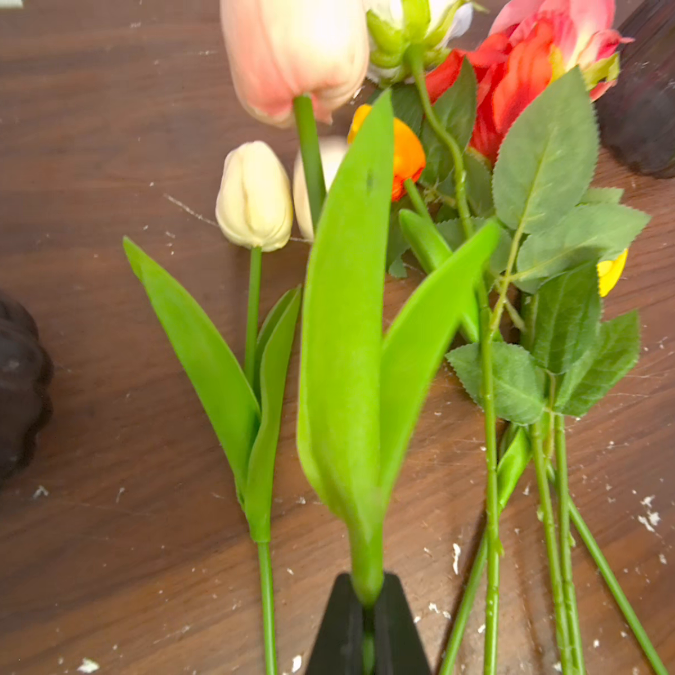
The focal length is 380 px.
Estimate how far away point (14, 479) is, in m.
0.154
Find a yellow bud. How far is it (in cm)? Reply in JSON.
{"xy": [256, 190], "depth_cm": 17.4}
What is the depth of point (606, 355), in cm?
17.4
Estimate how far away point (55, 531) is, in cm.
15.4
